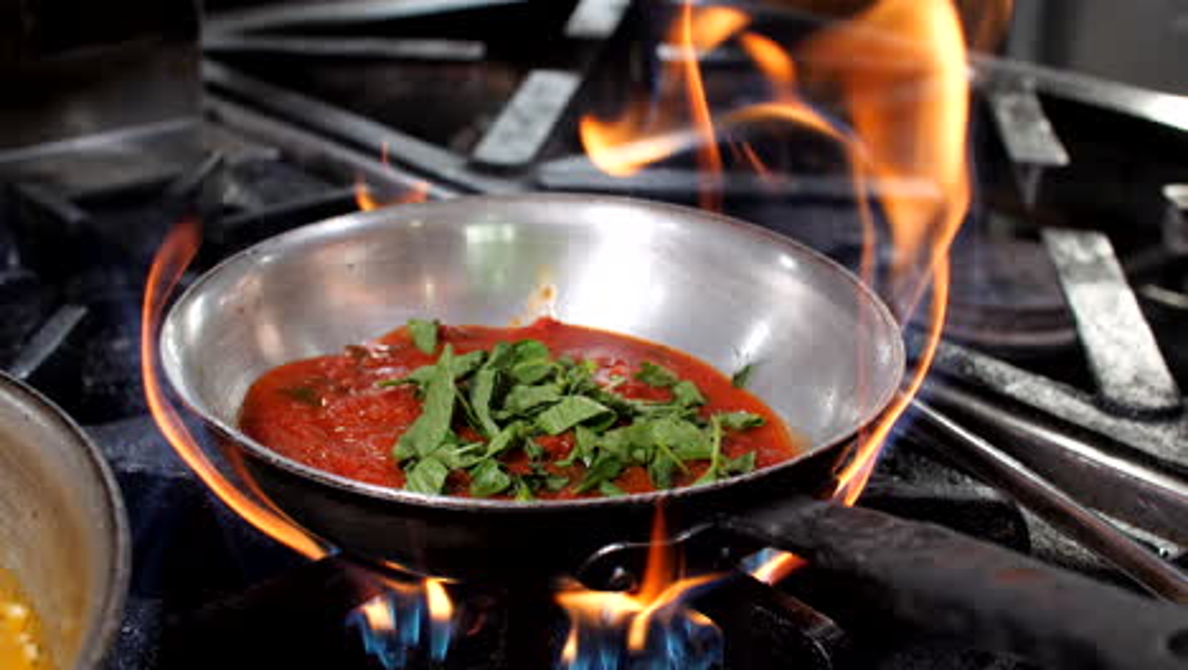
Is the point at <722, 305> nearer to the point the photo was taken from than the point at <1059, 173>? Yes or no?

Yes.

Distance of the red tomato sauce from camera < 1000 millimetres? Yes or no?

Yes.

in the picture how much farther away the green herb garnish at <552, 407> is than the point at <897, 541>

By about 101 millimetres.

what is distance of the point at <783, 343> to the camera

579 millimetres, roughly.

